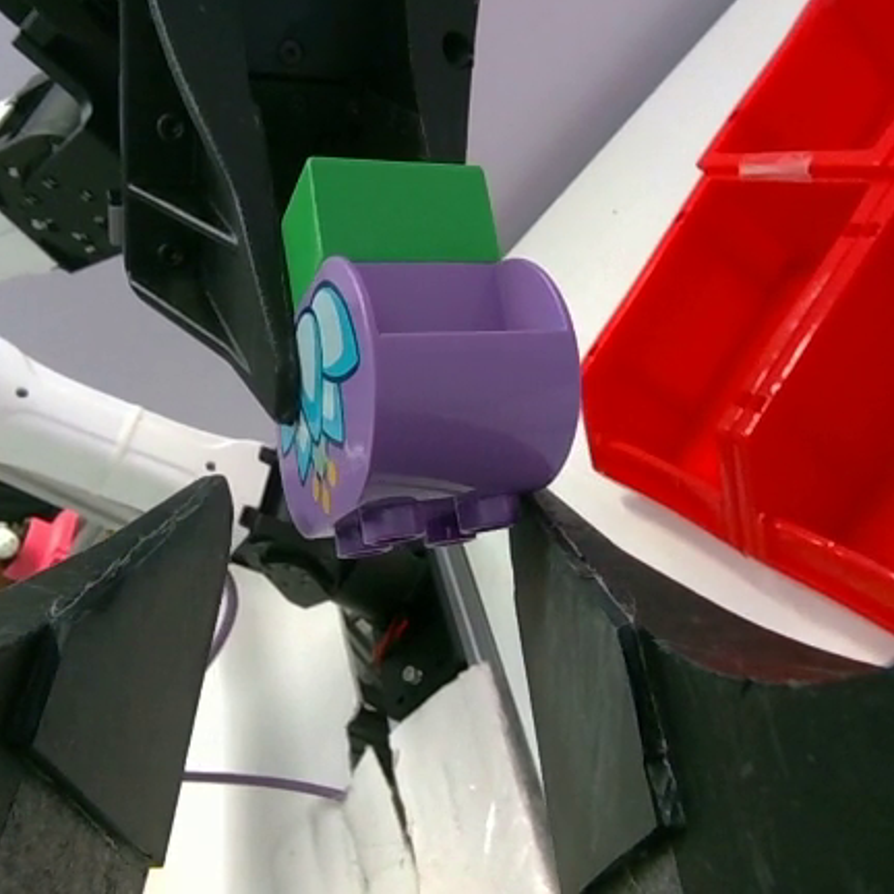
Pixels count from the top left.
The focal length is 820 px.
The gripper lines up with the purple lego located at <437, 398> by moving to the right.
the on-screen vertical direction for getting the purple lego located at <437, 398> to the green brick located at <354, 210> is up
